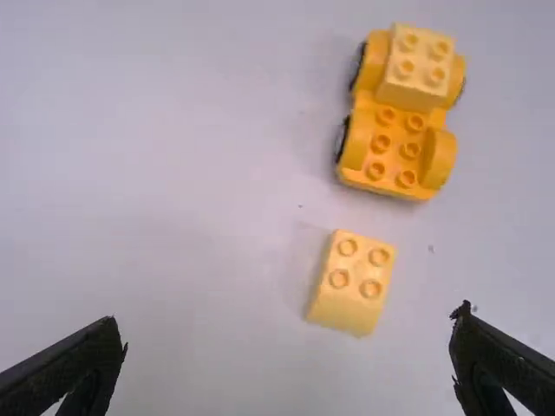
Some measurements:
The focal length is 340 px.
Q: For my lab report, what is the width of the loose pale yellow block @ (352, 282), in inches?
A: 1.4
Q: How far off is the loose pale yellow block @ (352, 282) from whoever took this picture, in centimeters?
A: 16.4
